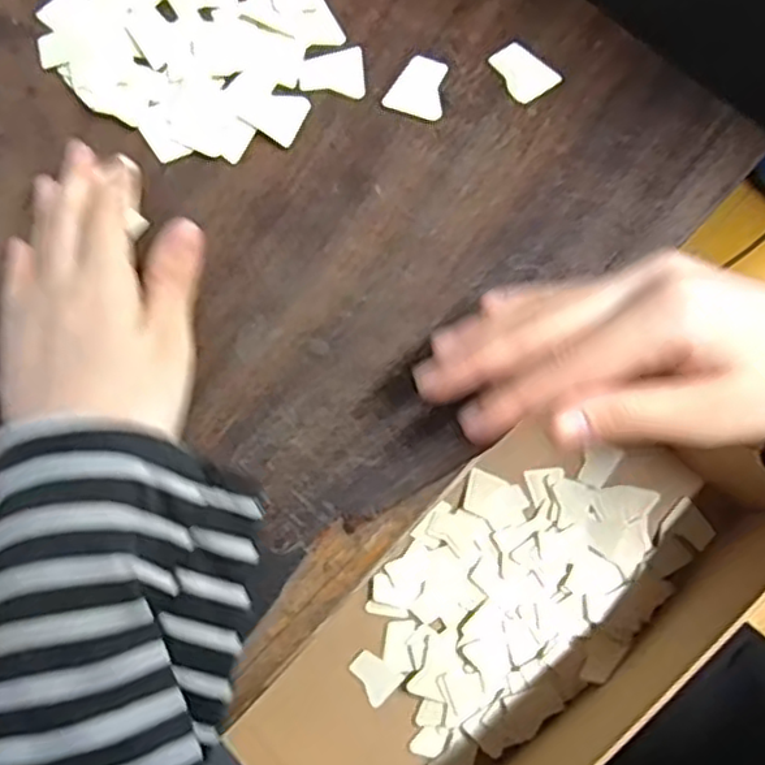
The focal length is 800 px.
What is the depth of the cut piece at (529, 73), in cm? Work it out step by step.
Edges: (507, 44), (542, 96)
True size ~ 2.9 cm
Size in pixels = sqrt((542 - 507)**2 + (96 - 44)**2) = 63 px
Depth = focal length * true size / size in pixels = 800 * 2.9 / 63 = 36.8 cm
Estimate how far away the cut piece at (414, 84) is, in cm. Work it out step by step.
Edges: (384, 94), (443, 113)
True size ~ 2.9 cm
Size in pixels = sqrt((443 - 384)**2 + (113 - 94)**2) = 62 px
Depth = focal length * true size / size in pixels = 800 * 2.9 / 62 = 37.4 cm
